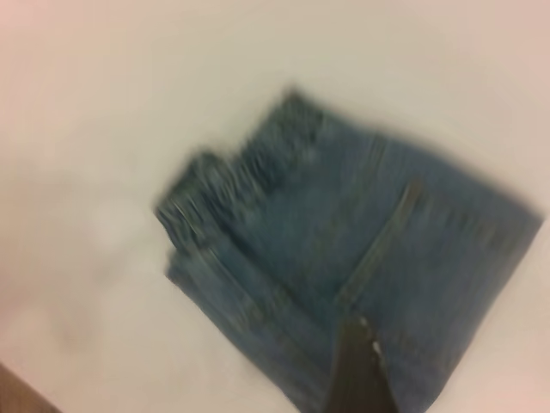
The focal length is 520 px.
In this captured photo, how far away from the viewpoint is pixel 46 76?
1.523 ft

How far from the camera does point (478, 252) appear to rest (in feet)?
1.496

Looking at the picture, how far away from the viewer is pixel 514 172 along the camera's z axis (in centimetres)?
46.4

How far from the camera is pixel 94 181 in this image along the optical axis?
0.460 meters

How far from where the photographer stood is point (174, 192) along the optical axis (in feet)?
1.507

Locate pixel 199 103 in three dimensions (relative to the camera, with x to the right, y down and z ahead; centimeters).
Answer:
(-6.3, -9.6, 46.8)

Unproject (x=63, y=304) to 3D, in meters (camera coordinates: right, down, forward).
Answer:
(-0.178, 0.080, 0.454)

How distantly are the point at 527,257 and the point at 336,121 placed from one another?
20.4 centimetres

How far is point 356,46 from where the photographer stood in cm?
47.4

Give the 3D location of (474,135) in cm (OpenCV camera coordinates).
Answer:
(18.1, -6.7, 46.7)

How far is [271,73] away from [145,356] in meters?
0.272

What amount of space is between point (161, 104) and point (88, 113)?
0.065 m

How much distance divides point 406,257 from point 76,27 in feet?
1.158

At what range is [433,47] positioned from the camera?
0.474 metres

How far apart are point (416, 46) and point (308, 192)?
0.537 feet

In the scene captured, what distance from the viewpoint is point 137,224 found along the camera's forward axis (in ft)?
1.505

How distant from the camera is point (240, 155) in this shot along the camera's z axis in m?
0.464

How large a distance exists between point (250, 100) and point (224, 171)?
6.9 cm
